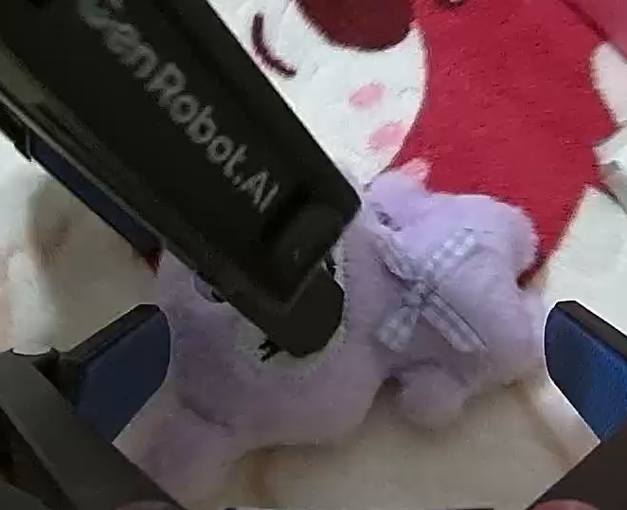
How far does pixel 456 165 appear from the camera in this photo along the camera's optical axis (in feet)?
0.660

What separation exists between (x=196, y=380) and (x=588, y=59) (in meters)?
0.159

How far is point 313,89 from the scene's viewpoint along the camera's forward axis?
8.35 inches

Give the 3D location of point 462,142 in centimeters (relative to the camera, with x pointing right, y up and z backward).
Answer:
(4.4, 3.3, -20.4)

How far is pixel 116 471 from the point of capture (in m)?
0.068

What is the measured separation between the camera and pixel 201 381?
0.158m

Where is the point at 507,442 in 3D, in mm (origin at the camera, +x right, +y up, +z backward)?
(48, -48, -169)

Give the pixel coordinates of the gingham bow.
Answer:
[434, 277]

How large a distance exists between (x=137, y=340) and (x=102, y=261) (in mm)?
75

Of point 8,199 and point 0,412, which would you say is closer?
point 0,412

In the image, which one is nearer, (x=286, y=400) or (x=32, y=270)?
(x=286, y=400)

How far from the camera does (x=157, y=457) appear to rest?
165 millimetres

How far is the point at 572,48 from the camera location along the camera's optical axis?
0.216 meters

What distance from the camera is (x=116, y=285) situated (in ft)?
0.604

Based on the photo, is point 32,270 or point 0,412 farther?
point 32,270

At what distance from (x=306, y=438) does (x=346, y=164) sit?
80mm

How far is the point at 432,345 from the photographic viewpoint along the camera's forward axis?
159 millimetres

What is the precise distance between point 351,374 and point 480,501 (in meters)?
0.047
